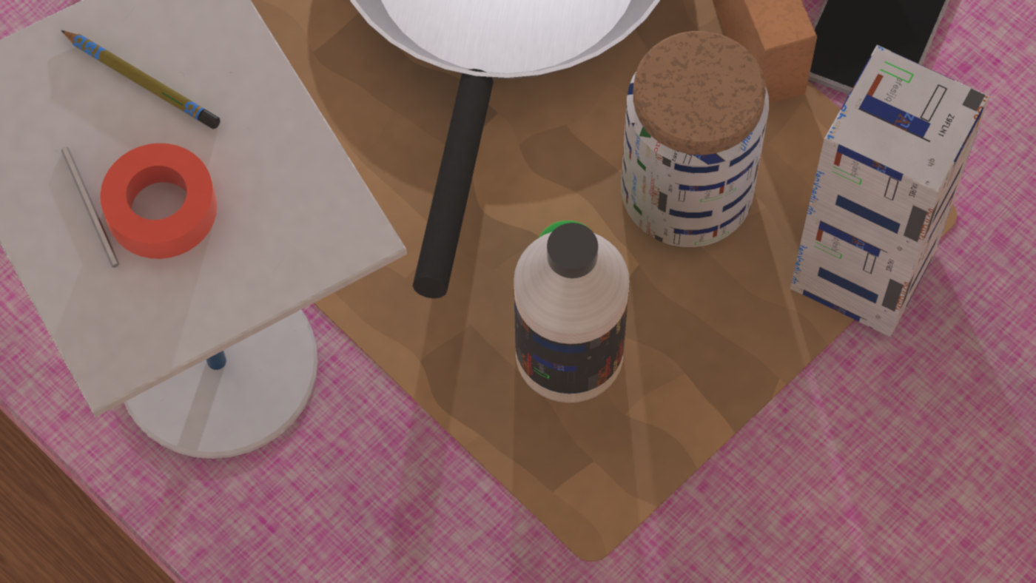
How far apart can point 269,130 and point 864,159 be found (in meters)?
0.340

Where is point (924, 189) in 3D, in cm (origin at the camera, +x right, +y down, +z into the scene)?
(23.1, -5.8, 135.6)

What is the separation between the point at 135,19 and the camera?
4.328 feet

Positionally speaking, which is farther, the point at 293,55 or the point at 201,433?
the point at 293,55

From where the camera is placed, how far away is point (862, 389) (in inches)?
60.00

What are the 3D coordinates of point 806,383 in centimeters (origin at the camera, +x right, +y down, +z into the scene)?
(18.4, 5.9, 152.6)

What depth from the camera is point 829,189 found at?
1412 mm

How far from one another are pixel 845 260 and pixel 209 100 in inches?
16.55

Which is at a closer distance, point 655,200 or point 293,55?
point 655,200

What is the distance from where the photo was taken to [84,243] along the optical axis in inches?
49.68

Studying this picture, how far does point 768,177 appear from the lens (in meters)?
1.586

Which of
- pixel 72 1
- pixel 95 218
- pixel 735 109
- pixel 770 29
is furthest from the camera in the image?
pixel 72 1

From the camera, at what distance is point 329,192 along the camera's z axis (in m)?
1.273

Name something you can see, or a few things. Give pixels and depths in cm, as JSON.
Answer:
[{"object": "pen", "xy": [143, 80], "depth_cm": 129.5}]

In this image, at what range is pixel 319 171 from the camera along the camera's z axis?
4.196 feet

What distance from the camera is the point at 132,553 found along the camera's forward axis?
7.802 feet

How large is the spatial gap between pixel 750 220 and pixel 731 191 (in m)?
0.077

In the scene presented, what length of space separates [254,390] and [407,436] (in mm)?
101
